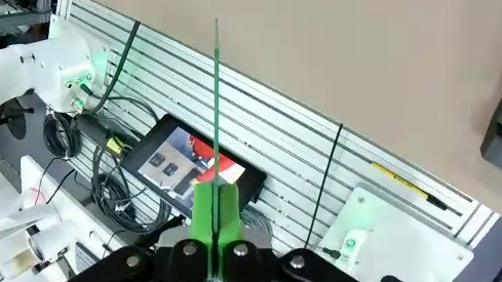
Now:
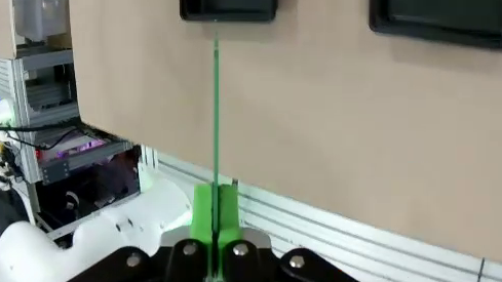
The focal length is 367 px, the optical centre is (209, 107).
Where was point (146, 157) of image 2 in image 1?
[60, 10]
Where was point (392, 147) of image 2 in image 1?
[262, 0]
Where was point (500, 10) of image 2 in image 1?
out of view
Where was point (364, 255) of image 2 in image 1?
[232, 120]
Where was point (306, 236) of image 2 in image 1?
[185, 94]
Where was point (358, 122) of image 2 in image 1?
out of view
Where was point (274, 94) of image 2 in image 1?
out of view
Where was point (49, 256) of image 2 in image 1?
out of view
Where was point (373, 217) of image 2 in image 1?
[237, 60]
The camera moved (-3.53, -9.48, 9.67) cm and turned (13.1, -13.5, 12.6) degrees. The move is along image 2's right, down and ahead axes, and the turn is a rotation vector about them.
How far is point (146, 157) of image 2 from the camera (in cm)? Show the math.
Same point in image 1: (60, 10)
Lens distortion: too large to triangulate
Estimated depth ≈ 86.7 cm
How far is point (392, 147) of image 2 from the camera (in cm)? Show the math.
Same point in image 1: (262, 0)
Lens distortion: too large to triangulate
Estimated depth ≈ 33.7 cm
